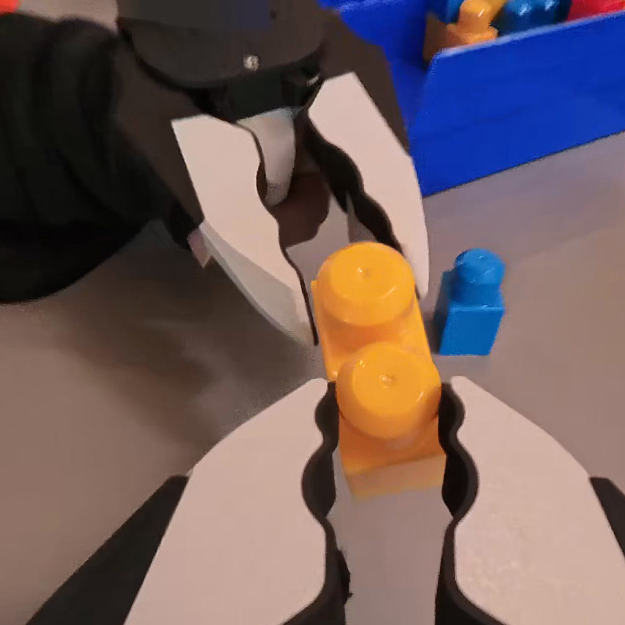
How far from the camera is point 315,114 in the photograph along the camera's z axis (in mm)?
217

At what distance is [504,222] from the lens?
1.261ft

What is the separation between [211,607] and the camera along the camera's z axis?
0.217 ft

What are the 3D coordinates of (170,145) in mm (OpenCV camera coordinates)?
(-47, -54, 210)

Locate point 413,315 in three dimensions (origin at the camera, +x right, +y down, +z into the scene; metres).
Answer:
(0.031, 0.002, 0.149)

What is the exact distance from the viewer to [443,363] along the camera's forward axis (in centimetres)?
29.7

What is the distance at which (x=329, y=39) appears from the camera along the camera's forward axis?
0.763ft

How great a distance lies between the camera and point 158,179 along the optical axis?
20.7 cm

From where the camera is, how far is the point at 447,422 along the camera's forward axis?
11.2 centimetres

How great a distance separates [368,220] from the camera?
21.0 centimetres

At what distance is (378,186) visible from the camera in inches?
8.09
